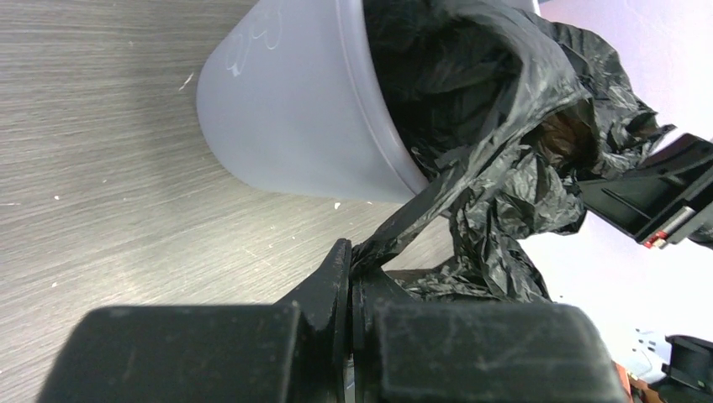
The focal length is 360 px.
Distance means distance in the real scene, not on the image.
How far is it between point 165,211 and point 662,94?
827mm

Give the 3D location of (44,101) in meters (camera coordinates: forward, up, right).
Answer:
(0.297, 0.085, -0.258)

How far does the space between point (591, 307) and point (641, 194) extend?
24.84 inches

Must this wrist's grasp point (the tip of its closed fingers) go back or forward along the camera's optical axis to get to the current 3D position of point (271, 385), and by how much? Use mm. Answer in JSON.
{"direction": "back", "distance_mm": 119}

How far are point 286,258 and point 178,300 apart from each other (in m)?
0.132

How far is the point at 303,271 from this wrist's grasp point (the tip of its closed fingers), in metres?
0.339

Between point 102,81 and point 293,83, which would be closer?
point 293,83

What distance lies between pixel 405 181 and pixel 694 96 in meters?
0.719

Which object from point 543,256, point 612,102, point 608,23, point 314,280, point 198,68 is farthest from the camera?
point 543,256

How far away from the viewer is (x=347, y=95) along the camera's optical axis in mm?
192

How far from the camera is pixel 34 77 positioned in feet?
0.961

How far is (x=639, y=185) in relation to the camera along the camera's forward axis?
0.332 meters

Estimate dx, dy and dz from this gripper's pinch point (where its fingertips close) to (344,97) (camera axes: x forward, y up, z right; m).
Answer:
(0.047, 0.075, -0.004)

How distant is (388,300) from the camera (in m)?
0.084

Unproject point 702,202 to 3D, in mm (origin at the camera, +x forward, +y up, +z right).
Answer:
(314, 1, 302)

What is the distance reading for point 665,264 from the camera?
0.719 m

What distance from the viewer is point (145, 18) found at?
1.141 ft

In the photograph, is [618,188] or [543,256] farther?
[543,256]

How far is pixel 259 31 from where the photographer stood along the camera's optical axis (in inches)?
10.23

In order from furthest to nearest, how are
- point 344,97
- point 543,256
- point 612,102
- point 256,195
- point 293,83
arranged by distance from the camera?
1. point 543,256
2. point 256,195
3. point 612,102
4. point 293,83
5. point 344,97

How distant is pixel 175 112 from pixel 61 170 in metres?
0.111

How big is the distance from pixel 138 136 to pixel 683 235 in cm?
51.0

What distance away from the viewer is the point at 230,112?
0.315 metres

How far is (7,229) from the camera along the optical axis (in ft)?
0.927

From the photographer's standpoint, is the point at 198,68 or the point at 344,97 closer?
the point at 344,97

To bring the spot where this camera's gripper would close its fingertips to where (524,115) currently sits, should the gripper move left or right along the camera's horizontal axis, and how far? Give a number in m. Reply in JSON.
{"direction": "right", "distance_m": 0.077}

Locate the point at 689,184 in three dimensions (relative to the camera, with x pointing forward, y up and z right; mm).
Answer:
(313, 17, 291)
